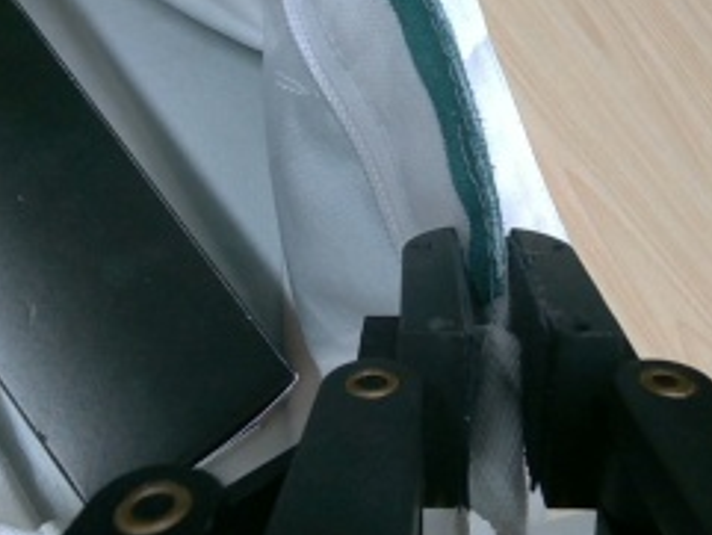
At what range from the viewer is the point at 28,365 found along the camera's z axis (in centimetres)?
13.9

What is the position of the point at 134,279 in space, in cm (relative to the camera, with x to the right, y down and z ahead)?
(-4.8, 0.2, 14.7)

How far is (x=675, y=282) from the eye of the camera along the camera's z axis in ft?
0.80

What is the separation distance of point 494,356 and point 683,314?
184 mm

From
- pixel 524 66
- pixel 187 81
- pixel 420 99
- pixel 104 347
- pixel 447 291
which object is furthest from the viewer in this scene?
pixel 524 66

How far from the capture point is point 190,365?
0.14m

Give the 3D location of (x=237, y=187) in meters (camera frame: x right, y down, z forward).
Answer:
(-0.038, -0.026, 0.216)

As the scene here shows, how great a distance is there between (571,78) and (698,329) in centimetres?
11.5

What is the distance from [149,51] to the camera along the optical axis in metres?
0.23

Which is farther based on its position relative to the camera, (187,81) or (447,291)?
(187,81)

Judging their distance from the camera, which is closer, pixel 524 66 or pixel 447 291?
pixel 447 291

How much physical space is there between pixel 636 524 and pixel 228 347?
0.320 ft

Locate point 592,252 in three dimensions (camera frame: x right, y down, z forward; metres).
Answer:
(0.091, -0.006, 0.239)

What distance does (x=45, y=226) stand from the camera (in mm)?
147

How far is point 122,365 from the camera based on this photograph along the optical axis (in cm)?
14.2

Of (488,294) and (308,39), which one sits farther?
(308,39)

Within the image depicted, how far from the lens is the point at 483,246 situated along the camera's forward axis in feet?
0.34

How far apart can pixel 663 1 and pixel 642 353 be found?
0.17 m

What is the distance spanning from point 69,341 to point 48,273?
0.051 ft

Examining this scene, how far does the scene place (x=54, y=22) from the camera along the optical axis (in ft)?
0.73

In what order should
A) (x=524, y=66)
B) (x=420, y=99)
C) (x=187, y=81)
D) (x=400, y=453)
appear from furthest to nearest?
(x=524, y=66) → (x=187, y=81) → (x=420, y=99) → (x=400, y=453)

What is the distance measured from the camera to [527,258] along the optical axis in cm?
9.3

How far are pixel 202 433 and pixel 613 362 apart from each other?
94 mm
